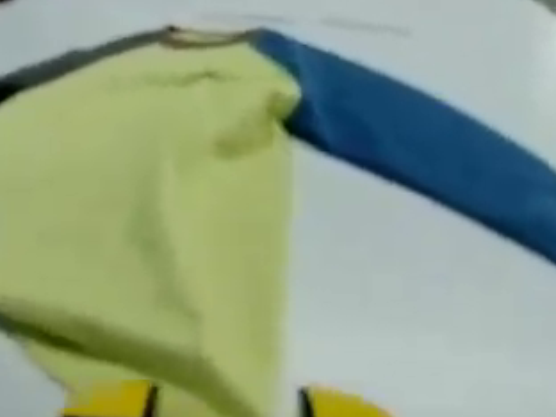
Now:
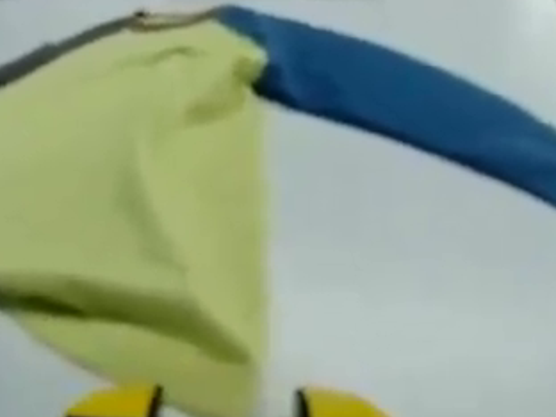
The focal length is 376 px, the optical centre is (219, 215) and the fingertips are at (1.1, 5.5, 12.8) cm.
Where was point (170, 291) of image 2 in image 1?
[180, 340]
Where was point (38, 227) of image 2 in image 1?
[50, 251]
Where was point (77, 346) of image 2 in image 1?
[79, 381]
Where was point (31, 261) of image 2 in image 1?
[40, 289]
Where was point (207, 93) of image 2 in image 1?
[235, 125]
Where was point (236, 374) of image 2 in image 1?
out of view
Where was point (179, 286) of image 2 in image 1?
[190, 335]
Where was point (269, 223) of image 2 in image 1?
[288, 280]
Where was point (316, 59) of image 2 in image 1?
[349, 98]
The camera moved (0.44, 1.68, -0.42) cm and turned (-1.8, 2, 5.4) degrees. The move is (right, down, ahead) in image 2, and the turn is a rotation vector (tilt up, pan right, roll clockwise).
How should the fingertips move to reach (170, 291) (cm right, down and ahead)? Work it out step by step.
In image 1: (180, 340)
Lens distortion: too large to triangulate
Depth ≈ 16.0 cm
Right of the camera = (x - centre x) · depth / focal length = (170 - 219) · 16.0 / 376 = -2.1 cm
Down from the camera = (y - centre y) · depth / focal length = (291 - 215) · 16.0 / 376 = 3.2 cm
Offset = (right, down, depth) - fingertips = (-2.1, 3.2, 16.0) - (1.1, 5.5, 12.8) = (-3.2, -2.3, 3.2) cm
Would closing now pinch that exact spot? no
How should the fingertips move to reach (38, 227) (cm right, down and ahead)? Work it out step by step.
In image 1: (50, 251)
Lens distortion: too large to triangulate
Depth ≈ 21.4 cm
Right of the camera ≈ -11.2 cm
Down from the camera ≈ 0.7 cm
Offset = (right, down, depth) - fingertips = (-11.2, 0.7, 21.4) - (1.1, 5.5, 12.8) = (-12.3, -4.8, 8.6) cm
Would closing now pinch that exact spot? no
